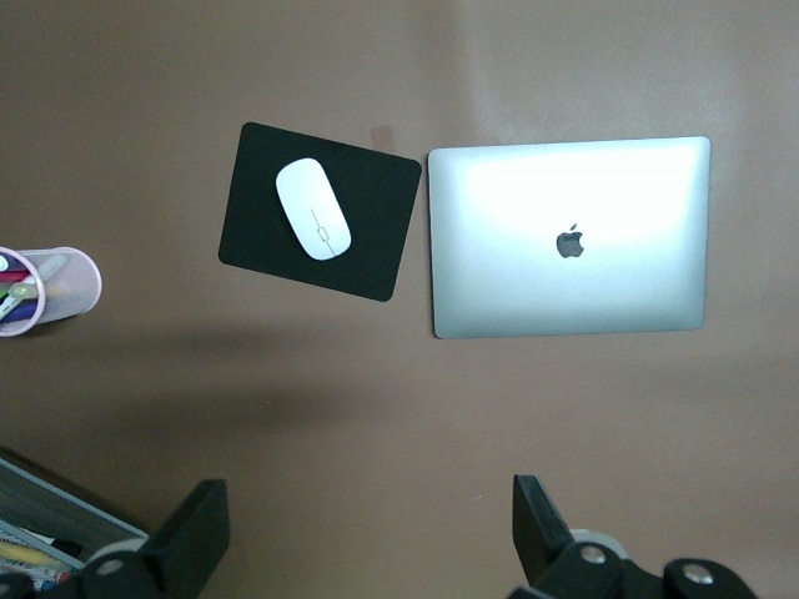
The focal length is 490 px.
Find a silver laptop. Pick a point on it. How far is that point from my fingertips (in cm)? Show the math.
Where the fingertips would meet: pixel (373, 487), depth ≈ 16.4 cm
Silver laptop: pixel (558, 237), depth ≈ 52.9 cm
Forward = object depth - fingertip depth = 52.9 - 16.4 = 36.5 cm
Right of the fingertips ≈ 18.0 cm
Down from the fingertips ≈ -13.6 cm
Total distance = √(forward² + right² + down²) = √(36.5² + 18.0² + (-13.6)²) = 42.9 cm
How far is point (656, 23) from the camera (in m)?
0.501
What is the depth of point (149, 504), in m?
0.603
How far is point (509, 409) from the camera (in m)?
0.566
